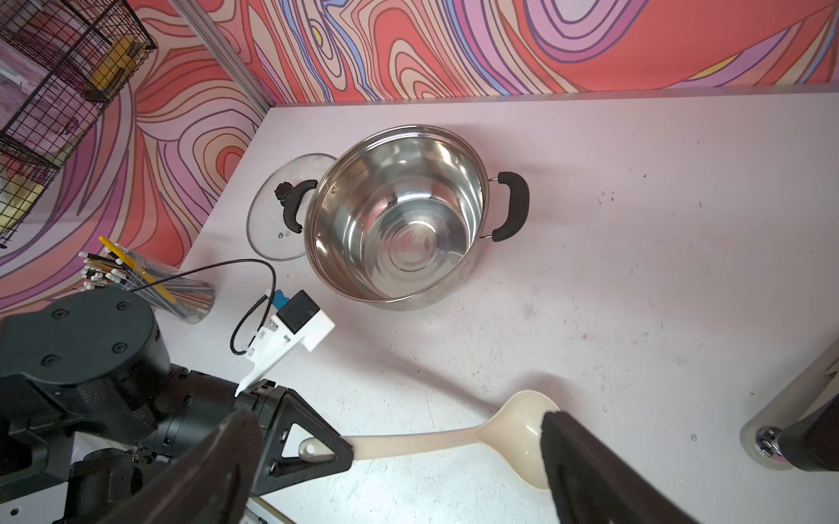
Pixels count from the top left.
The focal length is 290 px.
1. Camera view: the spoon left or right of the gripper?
right
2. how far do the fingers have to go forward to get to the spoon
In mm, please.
159 mm
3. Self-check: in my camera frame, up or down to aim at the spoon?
down
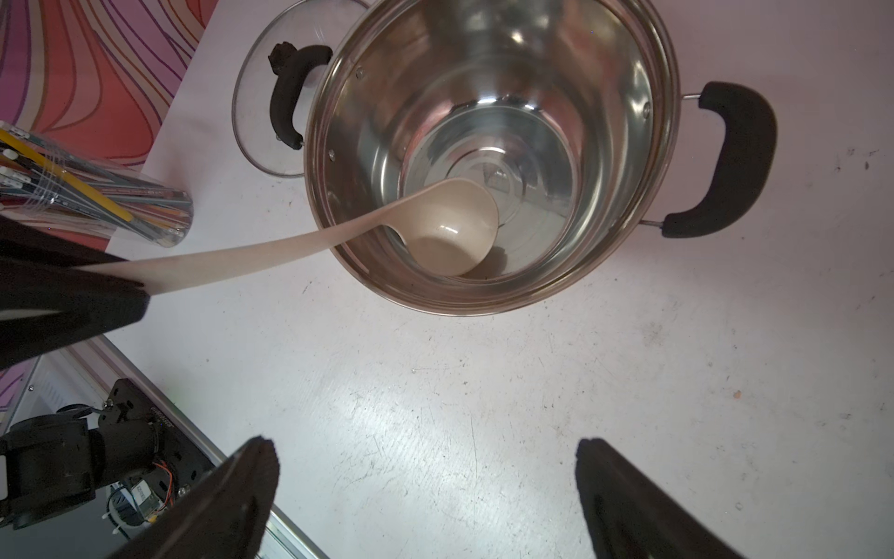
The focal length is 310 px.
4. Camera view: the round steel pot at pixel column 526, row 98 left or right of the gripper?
right
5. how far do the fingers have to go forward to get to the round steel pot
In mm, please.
294 mm
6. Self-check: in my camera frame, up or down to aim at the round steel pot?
up
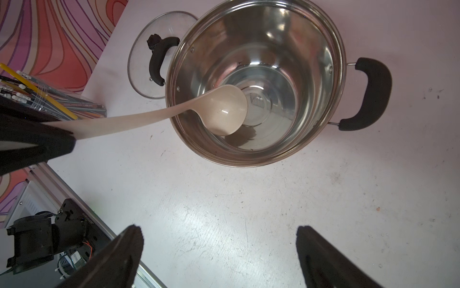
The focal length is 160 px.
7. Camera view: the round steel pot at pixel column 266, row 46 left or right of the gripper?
right
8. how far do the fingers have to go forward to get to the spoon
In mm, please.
219 mm
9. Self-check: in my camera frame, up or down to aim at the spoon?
up
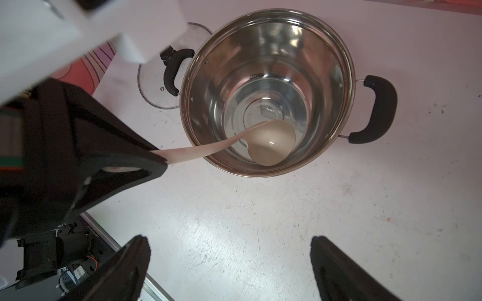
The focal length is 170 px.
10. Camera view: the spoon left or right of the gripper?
right
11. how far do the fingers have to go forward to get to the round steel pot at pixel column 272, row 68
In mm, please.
330 mm
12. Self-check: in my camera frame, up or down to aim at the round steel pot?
up
